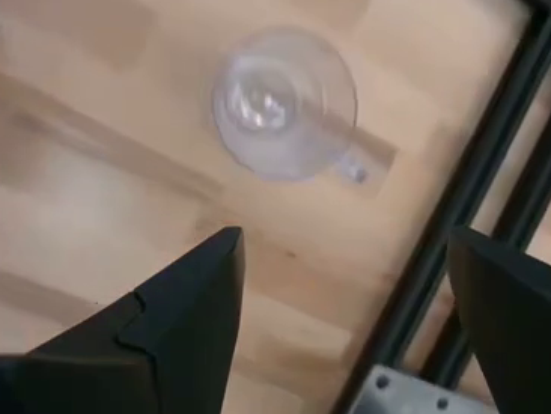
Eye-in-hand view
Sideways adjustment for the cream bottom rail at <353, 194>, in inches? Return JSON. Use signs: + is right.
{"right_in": null}

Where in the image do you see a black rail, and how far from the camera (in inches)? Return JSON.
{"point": [496, 121], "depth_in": 13.9}

